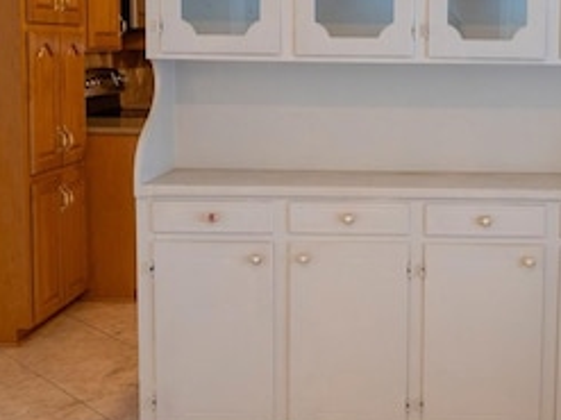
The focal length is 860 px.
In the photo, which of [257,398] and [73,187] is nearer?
[257,398]

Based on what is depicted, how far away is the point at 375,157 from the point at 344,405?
907mm

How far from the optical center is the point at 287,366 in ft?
9.96

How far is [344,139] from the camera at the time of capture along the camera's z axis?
10.8ft

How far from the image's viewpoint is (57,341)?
435cm

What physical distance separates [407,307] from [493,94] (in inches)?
34.5

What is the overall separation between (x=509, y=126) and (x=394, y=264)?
0.73 m

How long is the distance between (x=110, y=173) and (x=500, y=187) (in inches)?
99.7

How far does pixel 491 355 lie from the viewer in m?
2.92

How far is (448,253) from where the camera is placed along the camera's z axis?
2899 mm

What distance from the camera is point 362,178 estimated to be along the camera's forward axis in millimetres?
3101

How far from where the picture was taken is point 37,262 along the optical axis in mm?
4323

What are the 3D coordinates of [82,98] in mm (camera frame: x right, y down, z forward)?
(-1002, -587, 4685)

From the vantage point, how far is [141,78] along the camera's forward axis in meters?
5.92

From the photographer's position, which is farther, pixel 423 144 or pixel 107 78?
pixel 107 78

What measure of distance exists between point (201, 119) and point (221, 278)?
2.19 ft

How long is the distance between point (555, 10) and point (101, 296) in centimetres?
310

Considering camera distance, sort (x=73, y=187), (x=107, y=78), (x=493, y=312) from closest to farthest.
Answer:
(x=493, y=312) < (x=73, y=187) < (x=107, y=78)

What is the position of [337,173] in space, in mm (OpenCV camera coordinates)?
(215, -136, 3215)

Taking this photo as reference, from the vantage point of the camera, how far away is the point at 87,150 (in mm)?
4799

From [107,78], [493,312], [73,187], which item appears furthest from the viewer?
[107,78]

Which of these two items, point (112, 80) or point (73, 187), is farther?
point (112, 80)

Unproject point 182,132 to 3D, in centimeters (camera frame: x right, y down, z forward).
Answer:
(-36, -30, 338)
